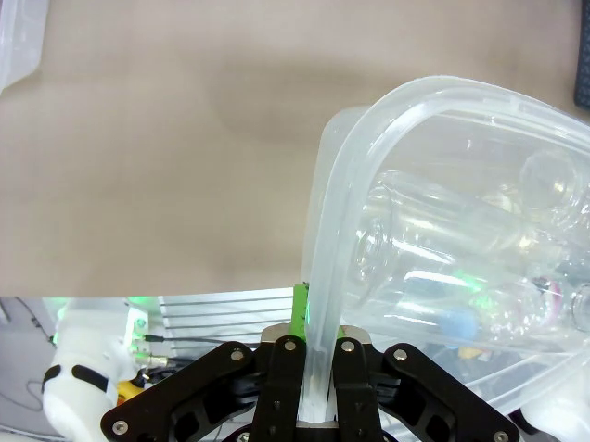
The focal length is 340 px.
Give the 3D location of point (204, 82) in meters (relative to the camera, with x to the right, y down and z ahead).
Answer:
(-0.082, -0.126, 0.280)

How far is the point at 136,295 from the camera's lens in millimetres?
374

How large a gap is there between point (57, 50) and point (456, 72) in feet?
1.35

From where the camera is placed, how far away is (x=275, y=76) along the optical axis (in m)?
0.29

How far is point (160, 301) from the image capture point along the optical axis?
55.0cm

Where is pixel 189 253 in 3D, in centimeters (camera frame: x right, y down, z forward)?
(-11.7, 3.6, 36.2)

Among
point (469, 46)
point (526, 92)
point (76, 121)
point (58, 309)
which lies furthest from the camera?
point (58, 309)

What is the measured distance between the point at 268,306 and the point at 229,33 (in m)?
0.48

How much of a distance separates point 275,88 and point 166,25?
118 millimetres

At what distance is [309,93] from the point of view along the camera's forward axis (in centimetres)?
30.5

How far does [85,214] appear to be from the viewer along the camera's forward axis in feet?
1.02

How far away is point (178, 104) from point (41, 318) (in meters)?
1.71

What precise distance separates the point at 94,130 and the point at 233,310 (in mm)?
420

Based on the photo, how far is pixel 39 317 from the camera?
4.359 feet

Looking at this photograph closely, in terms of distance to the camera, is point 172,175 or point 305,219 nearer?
point 172,175

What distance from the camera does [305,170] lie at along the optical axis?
0.34 m

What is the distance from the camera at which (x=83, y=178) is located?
0.965 feet

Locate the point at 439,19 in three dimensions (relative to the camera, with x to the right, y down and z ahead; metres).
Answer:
(0.151, -0.213, 0.287)

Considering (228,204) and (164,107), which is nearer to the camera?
(164,107)

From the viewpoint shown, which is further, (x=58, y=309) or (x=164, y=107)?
(x=58, y=309)

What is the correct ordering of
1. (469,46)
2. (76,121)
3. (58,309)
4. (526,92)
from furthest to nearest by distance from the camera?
(58,309) → (526,92) → (469,46) → (76,121)

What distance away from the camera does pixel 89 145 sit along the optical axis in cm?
28.1

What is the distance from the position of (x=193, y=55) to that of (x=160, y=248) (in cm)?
20.6
